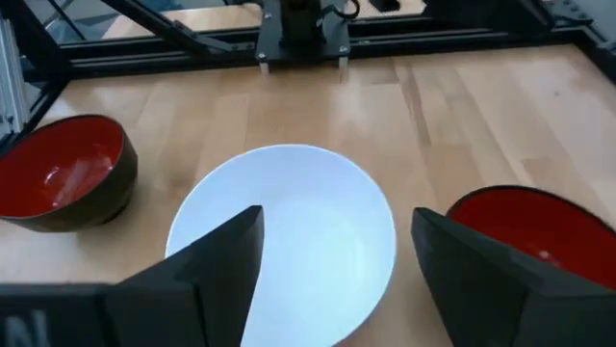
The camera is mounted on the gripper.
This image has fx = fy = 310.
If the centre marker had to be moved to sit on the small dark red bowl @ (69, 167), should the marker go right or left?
Left

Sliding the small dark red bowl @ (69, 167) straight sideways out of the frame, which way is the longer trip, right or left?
Right

